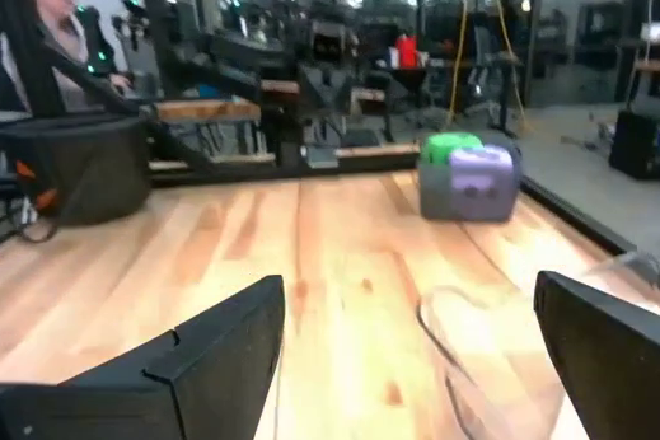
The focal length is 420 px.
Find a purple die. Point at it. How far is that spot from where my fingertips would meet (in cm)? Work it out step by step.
Where the fingertips would meet: at (420, 295), depth ≈ 10.9 cm
Purple die: at (482, 169), depth ≈ 52.8 cm
Ahead = object depth - fingertip depth = 52.8 - 10.9 = 41.9 cm
Right of the fingertips ≈ 12.0 cm
Down from the fingertips ≈ -8.9 cm
Straight-line distance = √(ahead² + right² + down²) = √(41.9² + 12.0² + (-8.9)²) = 44.5 cm
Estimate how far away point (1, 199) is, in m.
0.672
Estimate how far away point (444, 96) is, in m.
4.263
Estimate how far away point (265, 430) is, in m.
0.277
